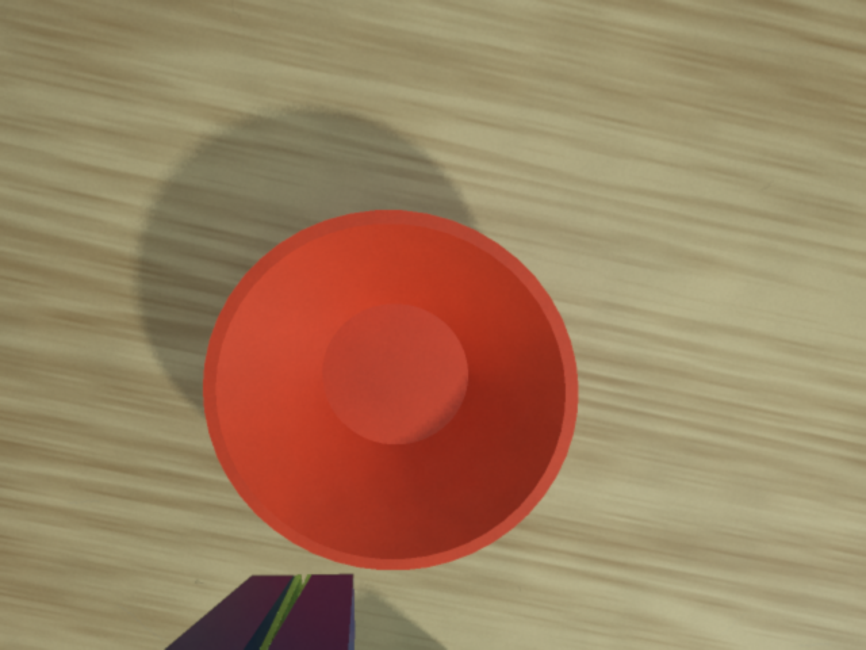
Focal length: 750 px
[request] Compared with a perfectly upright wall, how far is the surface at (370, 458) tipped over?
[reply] 47 degrees
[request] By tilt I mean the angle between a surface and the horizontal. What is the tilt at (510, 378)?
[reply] 43 degrees
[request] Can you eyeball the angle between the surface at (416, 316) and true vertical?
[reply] 89 degrees
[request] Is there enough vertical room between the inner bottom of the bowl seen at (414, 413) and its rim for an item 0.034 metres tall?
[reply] No
